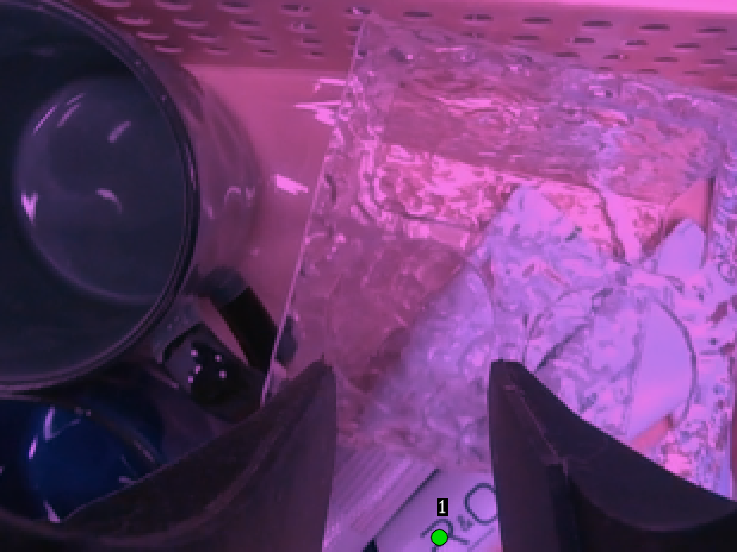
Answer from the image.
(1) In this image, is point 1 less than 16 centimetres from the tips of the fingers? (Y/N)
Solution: Y
